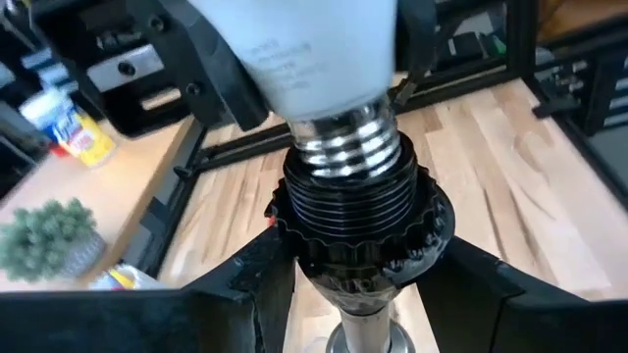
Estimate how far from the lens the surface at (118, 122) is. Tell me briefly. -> Roughly 136 millimeters.
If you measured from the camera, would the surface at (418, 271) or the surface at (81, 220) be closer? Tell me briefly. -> Looks like the surface at (418, 271).
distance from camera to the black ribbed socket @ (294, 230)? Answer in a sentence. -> It's 84 millimeters away.
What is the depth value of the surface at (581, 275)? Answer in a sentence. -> The surface at (581, 275) sits about 341 millimeters away.
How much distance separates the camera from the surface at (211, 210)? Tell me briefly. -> 686 millimeters.
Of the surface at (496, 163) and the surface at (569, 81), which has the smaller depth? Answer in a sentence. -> That's the surface at (496, 163).
